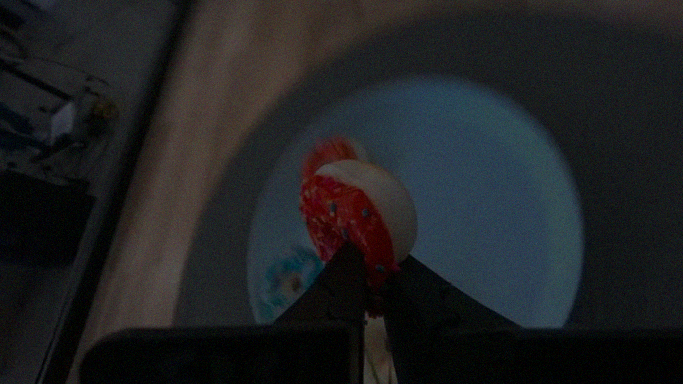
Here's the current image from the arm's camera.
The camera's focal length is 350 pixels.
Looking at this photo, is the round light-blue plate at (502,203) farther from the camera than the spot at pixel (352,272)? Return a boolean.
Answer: True
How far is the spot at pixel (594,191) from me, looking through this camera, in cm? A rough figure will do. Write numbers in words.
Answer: Sixteen centimetres.
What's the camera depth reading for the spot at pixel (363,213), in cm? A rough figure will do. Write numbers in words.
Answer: Nine centimetres.
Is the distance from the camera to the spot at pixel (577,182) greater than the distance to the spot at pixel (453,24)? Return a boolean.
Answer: False
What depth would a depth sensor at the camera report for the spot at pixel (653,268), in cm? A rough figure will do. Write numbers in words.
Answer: Fourteen centimetres.
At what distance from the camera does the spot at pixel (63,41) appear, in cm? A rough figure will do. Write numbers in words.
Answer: Three hundred eighty-six centimetres.
